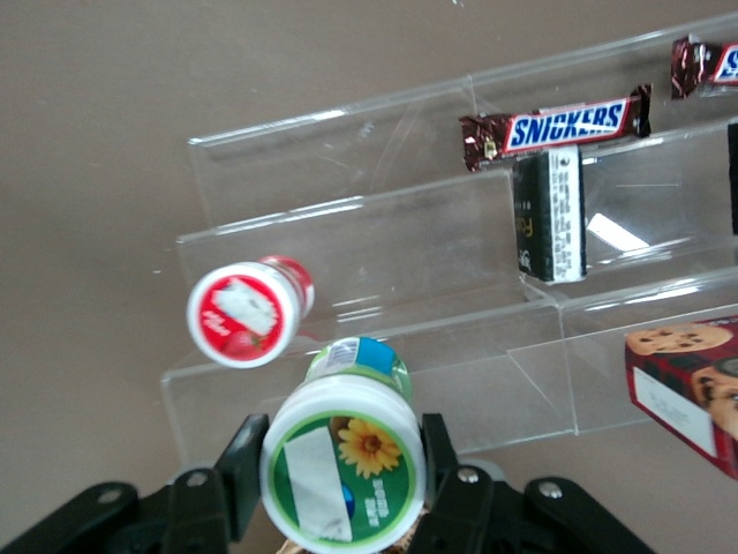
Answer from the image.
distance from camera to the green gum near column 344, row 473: 13.7 cm
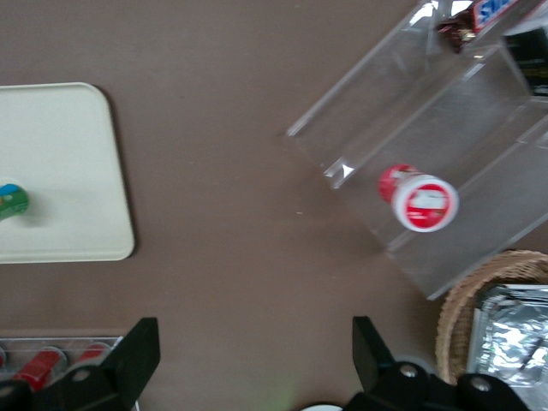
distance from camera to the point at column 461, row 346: 50.7 cm
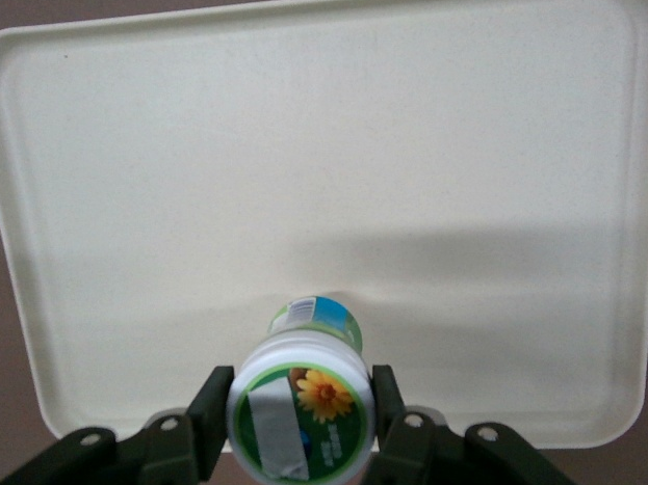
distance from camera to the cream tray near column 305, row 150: 23.5 cm
